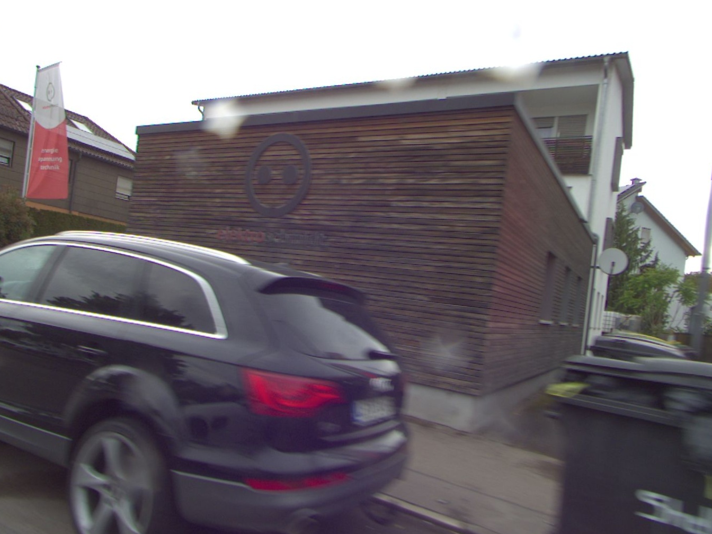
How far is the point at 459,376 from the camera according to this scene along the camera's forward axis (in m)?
6.29

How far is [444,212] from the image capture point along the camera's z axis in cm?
658

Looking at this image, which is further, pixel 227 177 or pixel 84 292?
pixel 227 177

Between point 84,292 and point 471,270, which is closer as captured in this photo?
point 84,292

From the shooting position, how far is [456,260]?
21.1ft

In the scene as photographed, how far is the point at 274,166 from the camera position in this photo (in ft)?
26.0

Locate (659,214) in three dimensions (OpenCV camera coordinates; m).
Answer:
(22.98, -3.82, 41.33)

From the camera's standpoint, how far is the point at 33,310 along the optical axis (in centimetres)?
332

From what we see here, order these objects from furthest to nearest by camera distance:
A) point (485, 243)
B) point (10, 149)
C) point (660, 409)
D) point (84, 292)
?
point (10, 149) → point (485, 243) → point (84, 292) → point (660, 409)

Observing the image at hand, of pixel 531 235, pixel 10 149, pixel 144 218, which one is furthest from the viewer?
pixel 10 149

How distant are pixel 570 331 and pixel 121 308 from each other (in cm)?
1189

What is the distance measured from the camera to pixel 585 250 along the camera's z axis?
45.6ft

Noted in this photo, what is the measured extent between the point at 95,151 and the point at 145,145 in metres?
19.1

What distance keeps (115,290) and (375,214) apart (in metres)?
4.39

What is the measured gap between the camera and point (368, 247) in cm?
706

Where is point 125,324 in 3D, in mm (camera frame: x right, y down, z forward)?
(-1325, 316, 2925)

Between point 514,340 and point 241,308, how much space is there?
5.57 meters

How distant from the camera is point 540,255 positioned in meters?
8.59

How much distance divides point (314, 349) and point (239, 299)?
0.48 meters

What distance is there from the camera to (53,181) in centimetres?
1624

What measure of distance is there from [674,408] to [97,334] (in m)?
2.99

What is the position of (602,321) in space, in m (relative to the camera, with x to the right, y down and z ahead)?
(10.20, 2.20, 22.28)

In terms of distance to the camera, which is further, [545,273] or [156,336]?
[545,273]
